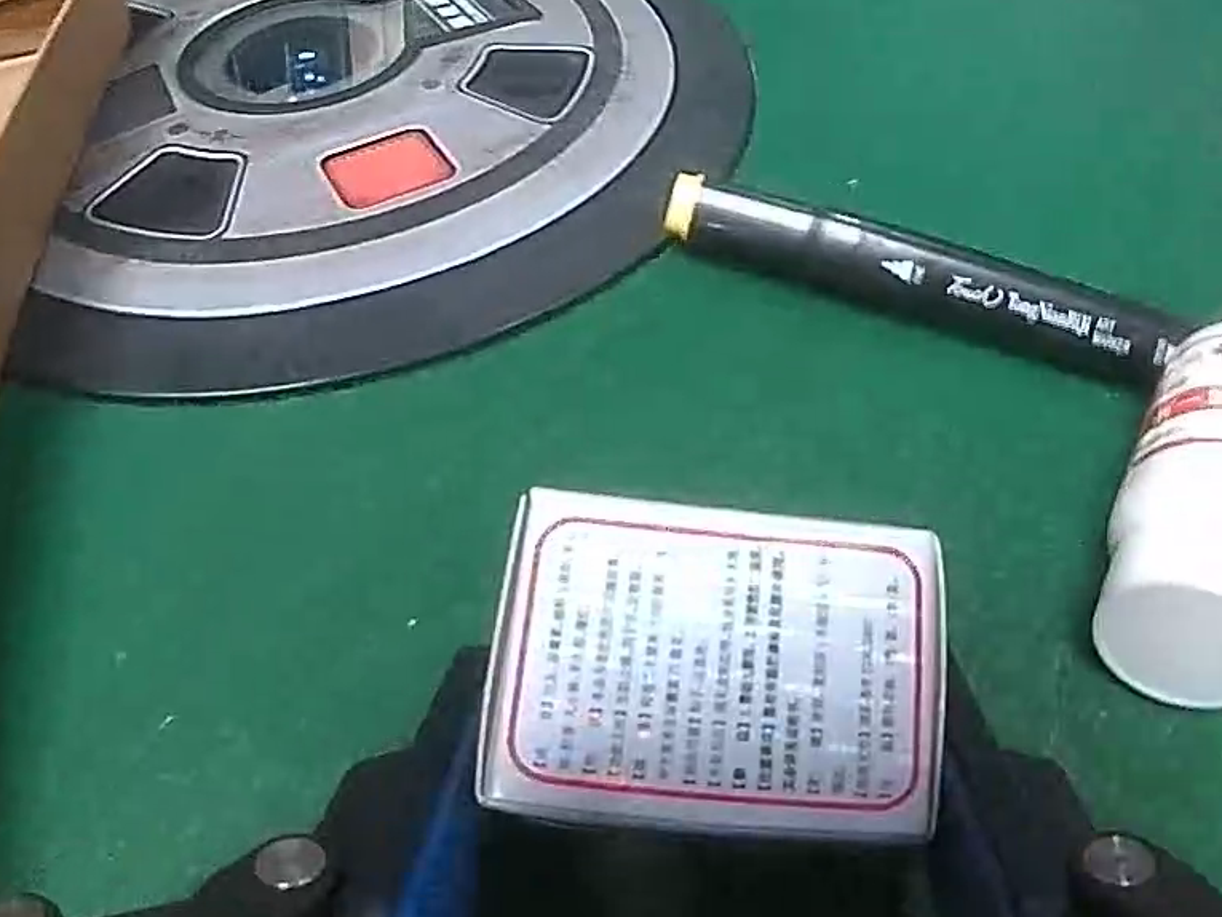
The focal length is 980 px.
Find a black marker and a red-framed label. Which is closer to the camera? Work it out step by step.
Black marker: pixel (917, 283), depth ~ 17.9 cm
Red-framed label: pixel (710, 666), depth ~ 9.7 cm
Depths: 9.7 < 17.9
Answer: red-framed label
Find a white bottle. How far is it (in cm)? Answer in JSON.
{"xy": [1221, 523], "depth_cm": 12.5}
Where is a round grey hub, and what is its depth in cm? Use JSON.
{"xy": [390, 139], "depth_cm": 20.2}
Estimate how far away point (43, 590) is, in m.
0.124
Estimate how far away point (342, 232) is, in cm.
18.1
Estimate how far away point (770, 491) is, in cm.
15.7
